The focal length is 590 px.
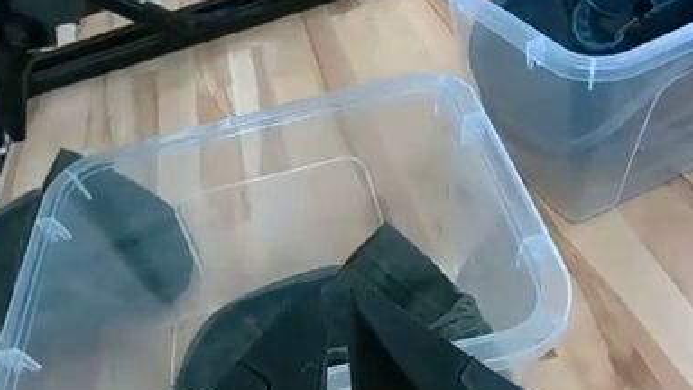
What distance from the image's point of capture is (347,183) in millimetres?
406

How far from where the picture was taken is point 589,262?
41.3 cm

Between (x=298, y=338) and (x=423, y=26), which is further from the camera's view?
(x=423, y=26)

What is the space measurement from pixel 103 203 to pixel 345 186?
161mm

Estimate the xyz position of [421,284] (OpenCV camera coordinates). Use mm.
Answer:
(47, 57, 380)

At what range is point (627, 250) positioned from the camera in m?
0.415

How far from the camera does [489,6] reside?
385 mm

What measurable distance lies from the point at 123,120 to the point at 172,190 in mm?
309

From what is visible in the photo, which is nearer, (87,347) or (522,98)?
(87,347)

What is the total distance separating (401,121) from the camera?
37.4 cm

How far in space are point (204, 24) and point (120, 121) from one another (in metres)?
0.171

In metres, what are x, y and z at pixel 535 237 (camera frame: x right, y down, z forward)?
(0.077, 0.018, 0.250)

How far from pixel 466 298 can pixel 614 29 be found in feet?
0.711

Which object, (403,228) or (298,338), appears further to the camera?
(403,228)

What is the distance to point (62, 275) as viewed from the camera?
31.2 cm

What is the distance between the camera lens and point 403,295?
38.0 cm

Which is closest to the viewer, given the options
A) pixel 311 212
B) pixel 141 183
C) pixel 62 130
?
pixel 141 183

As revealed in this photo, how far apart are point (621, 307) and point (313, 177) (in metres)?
0.213

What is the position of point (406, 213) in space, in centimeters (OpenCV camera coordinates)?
(4.3, 1.4, 44.3)

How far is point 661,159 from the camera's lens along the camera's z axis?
16.71 inches

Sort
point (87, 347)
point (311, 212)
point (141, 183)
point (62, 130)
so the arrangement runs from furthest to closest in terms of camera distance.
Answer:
point (62, 130), point (311, 212), point (141, 183), point (87, 347)

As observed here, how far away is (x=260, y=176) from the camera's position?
15.16 inches

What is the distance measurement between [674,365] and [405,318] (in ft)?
1.069
